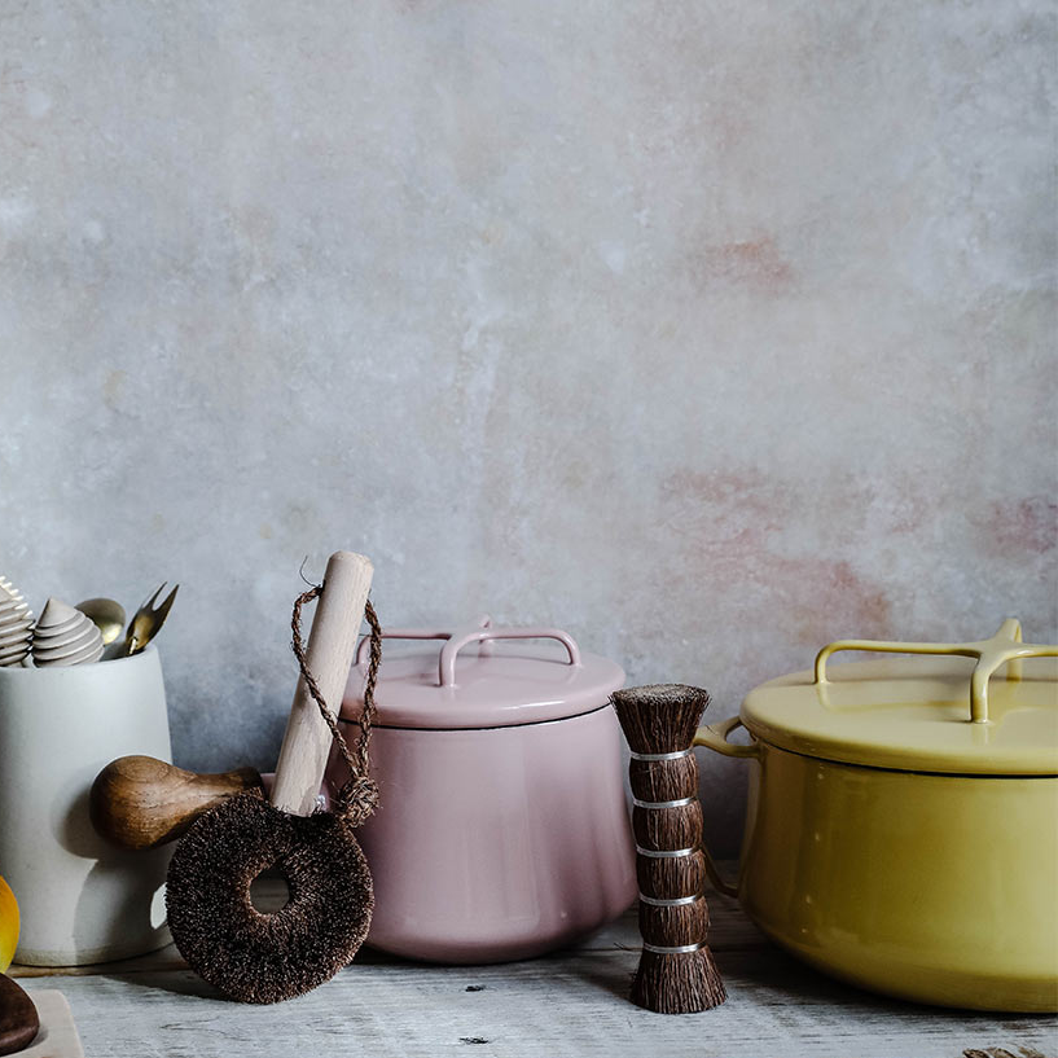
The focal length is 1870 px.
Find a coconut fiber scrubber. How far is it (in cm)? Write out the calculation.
Position in the image: (288, 829)
Endpoints: (241, 1000), (361, 557)
Size in the image = √((361 − 241)² + (1000 − 557)²) = 459 px
True size ≈ 24.9 cm
Distance from the camera = focal length × true size ÷ size in the image = 1870 × 24.9 ÷ 459 = 101.4 cm
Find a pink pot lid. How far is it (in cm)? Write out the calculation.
Position in the image: (481, 677)
Endpoints: (348, 683), (623, 675)
Size in the image = √((623 − 348)² + (683 − 675)²) = 275 px
True size ≈ 15.6 cm
Distance from the camera = focal length × true size ÷ size in the image = 1870 × 15.6 ÷ 275 = 106.1 cm
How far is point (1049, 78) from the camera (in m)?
1.172
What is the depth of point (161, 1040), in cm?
97.4
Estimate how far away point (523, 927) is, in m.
1.039
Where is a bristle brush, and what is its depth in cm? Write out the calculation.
Position in the image: (670, 847)
Endpoints: (657, 684), (680, 1010)
Size in the image = √((680 − 657)² + (1010 − 684)²) = 327 px
True size ≈ 17.4 cm
Distance from the camera = focal length × true size ÷ size in the image = 1870 × 17.4 ÷ 327 = 99.5 cm
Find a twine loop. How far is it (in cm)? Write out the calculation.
Position in the image: (355, 760)
Endpoints: (321, 587), (360, 825)
Size in the image = √((360 − 321)² + (825 − 587)²) = 241 px
True size ≈ 13.1 cm
Distance from the camera = focal length × true size ÷ size in the image = 1870 × 13.1 ÷ 241 = 101.6 cm
